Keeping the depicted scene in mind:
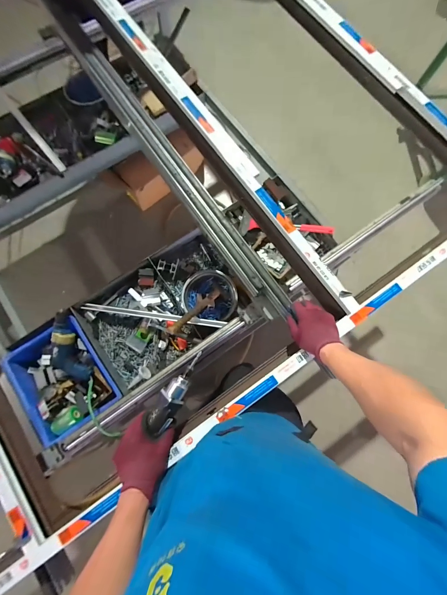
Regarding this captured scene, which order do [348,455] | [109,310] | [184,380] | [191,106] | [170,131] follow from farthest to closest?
[170,131] → [348,455] → [109,310] → [191,106] → [184,380]

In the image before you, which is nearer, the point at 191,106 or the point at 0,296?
the point at 191,106

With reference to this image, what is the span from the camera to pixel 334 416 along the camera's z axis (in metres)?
1.30

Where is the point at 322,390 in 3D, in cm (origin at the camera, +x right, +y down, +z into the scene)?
(50.0, 47.1, 135.6)

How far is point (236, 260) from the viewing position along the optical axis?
742 mm

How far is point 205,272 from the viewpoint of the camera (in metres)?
1.02

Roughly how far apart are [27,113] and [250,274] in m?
1.26

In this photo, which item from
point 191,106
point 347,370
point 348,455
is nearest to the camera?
point 347,370

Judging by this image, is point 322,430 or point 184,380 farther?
point 322,430

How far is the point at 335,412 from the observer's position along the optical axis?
1.30m

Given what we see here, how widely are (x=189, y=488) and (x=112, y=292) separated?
0.81 meters

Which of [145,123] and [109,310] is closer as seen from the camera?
[145,123]

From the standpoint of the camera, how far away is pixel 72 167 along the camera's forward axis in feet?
3.70

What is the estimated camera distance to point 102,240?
69.72 inches

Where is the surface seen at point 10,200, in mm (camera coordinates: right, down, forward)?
(-915, -418, 1148)

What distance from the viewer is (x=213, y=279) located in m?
1.03

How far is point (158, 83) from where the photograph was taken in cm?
83.1

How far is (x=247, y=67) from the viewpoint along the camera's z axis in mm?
1163

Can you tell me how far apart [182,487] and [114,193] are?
1.69 metres

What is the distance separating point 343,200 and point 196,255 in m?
0.82

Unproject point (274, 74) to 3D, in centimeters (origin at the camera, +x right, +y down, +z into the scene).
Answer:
(22.3, -97.0, 115.9)

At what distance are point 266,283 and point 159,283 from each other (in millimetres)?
501

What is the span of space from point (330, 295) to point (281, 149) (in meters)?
0.96
